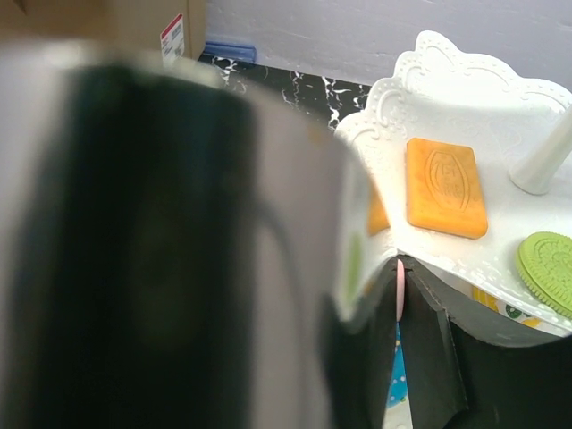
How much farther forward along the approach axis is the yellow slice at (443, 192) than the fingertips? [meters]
About 0.042m
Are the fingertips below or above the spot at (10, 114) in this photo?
Below
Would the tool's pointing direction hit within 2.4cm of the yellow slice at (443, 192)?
No
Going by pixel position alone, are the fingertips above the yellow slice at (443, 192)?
No
